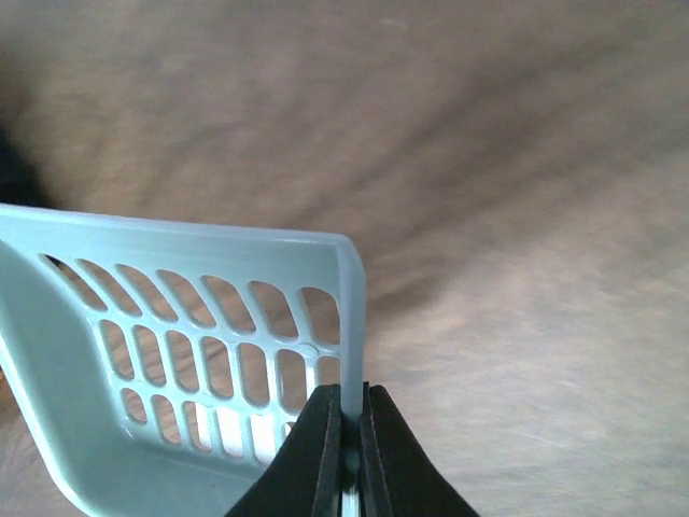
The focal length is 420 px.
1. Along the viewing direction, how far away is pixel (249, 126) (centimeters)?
about 15.0 centimeters
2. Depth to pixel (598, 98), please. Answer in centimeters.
about 10.1 centimeters
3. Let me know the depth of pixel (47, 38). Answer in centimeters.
about 18.5 centimeters
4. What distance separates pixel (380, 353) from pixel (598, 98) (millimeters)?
about 103 millimeters
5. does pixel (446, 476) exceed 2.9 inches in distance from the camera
yes
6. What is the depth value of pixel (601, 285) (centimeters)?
about 11.3 centimeters
